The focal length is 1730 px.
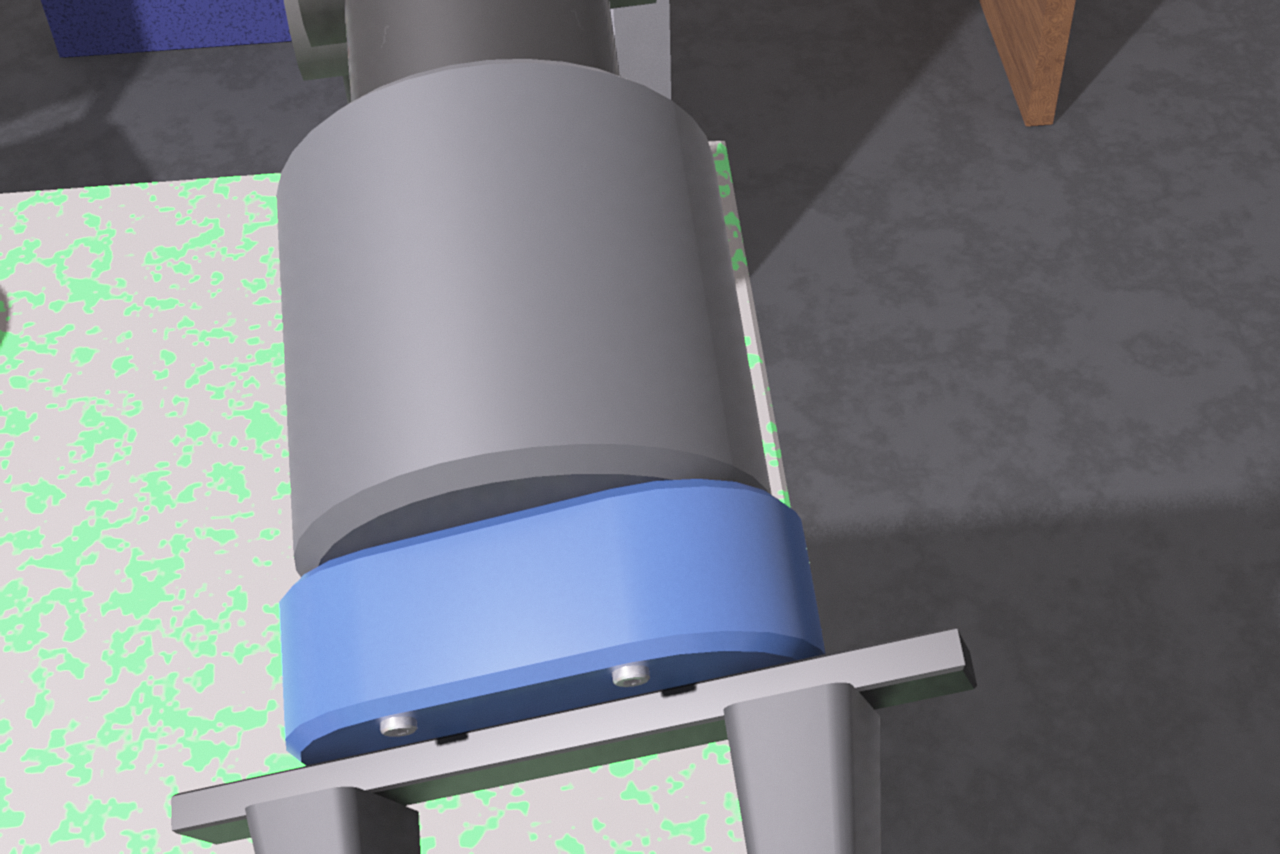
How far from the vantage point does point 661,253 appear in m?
0.251

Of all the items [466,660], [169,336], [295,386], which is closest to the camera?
[466,660]

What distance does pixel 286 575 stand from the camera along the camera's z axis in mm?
549

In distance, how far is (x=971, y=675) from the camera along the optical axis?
0.235 meters

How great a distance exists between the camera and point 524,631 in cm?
23.2

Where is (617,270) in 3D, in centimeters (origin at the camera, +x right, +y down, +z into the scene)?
(-0.3, -2.2, 24.4)

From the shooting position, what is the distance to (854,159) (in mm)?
1948

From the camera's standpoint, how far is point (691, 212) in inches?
10.26

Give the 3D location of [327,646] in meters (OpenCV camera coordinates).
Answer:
(-0.044, 0.031, 0.241)

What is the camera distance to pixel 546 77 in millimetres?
255

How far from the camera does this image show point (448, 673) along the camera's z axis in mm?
233

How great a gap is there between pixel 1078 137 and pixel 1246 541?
23.07 inches

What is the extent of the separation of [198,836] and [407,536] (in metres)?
0.059

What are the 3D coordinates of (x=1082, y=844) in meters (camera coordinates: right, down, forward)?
(0.351, 0.331, 1.374)

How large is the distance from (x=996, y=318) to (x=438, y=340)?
1588 mm

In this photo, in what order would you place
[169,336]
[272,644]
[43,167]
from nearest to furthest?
[272,644] → [169,336] → [43,167]

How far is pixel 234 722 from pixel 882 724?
39.66 inches

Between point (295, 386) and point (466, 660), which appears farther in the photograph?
point (295, 386)

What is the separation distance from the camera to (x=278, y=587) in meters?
0.546

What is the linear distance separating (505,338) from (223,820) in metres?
0.084

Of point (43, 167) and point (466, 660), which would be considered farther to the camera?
point (43, 167)

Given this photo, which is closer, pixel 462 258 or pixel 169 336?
pixel 462 258

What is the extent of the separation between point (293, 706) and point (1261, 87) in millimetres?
1979
